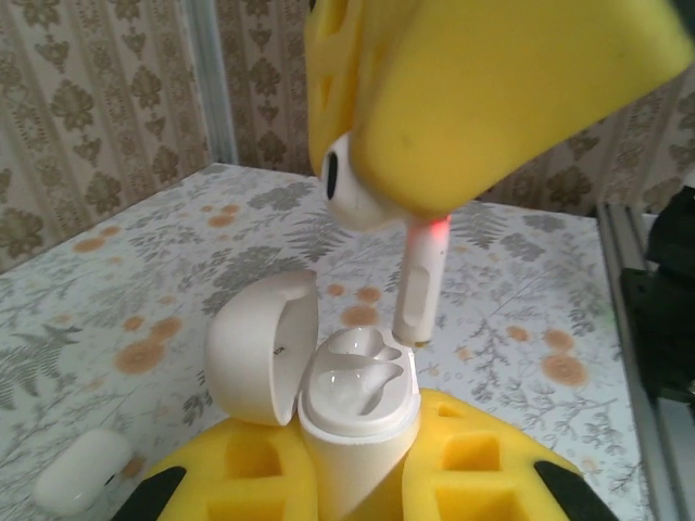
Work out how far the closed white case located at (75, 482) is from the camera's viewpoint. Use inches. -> approx. 11.2 inches
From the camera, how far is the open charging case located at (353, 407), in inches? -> approx. 2.7 inches
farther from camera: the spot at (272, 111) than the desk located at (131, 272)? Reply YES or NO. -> YES
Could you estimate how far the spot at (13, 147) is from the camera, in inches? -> approx. 21.6 inches
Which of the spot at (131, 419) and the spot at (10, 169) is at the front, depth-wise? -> the spot at (131, 419)
